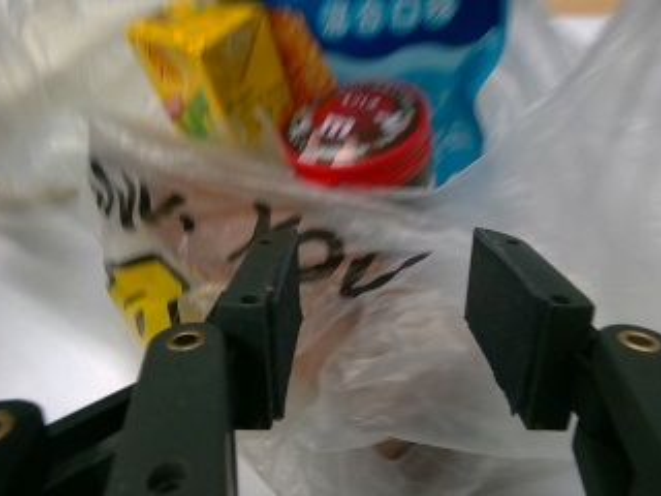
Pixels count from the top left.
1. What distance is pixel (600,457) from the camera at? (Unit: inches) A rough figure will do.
3 in
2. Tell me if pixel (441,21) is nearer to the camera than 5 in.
no
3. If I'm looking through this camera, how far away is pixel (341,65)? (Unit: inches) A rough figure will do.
8 in
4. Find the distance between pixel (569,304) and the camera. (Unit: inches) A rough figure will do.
3 in
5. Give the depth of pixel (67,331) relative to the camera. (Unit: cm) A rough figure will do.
24 cm
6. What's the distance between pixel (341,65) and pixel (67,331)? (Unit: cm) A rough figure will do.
20 cm
